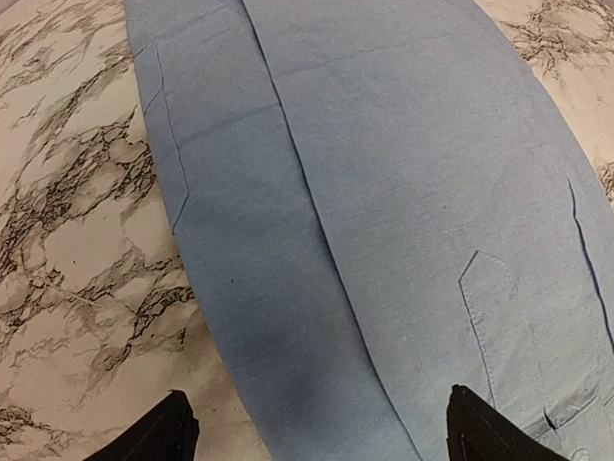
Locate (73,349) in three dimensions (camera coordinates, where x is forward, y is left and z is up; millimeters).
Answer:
(144, 126, -63)

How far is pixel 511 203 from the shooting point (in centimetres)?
17.2

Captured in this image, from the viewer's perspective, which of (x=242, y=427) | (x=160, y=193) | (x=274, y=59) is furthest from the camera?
(x=274, y=59)

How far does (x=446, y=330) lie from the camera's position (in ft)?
0.490

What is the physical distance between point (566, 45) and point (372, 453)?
37.3 cm

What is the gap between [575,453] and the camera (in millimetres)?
128

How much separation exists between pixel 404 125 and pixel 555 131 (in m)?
0.130

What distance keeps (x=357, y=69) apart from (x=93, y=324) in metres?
0.207

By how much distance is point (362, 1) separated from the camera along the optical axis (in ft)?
0.684

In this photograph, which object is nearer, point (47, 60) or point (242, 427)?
point (242, 427)

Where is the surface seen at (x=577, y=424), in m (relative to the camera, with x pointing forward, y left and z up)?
(0.136, -0.165, -0.118)

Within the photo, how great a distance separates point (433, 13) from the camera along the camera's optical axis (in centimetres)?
20.9

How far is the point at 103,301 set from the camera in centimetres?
15.2

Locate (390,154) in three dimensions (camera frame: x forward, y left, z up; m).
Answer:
(0.166, -0.043, 0.039)

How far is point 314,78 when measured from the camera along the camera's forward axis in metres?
0.181

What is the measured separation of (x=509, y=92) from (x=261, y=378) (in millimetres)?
239

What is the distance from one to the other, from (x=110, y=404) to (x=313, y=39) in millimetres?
246

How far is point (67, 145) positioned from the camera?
0.571ft

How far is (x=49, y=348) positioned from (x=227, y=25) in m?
0.232

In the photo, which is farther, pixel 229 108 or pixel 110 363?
pixel 229 108

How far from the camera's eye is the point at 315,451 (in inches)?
5.26

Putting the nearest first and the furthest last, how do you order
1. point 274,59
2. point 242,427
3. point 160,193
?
point 242,427
point 160,193
point 274,59
